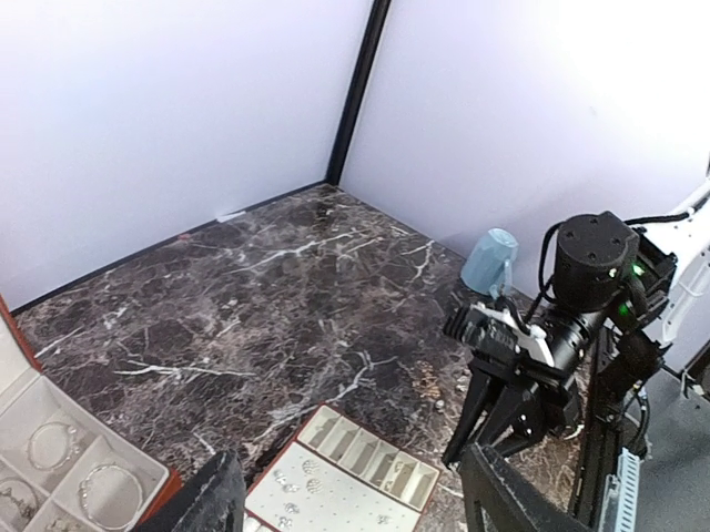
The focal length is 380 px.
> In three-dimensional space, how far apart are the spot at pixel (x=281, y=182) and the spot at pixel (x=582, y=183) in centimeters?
63.7 centimetres
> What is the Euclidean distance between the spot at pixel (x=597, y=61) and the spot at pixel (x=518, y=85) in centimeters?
17.2 centimetres
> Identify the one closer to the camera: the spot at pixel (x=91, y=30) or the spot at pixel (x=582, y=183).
The spot at pixel (x=91, y=30)
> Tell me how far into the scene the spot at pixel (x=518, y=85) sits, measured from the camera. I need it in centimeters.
64.1 centimetres
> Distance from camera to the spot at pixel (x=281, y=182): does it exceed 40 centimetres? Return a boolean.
True
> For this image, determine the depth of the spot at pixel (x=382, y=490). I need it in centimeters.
33.0 centimetres
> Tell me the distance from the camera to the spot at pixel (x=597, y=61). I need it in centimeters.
53.0 centimetres
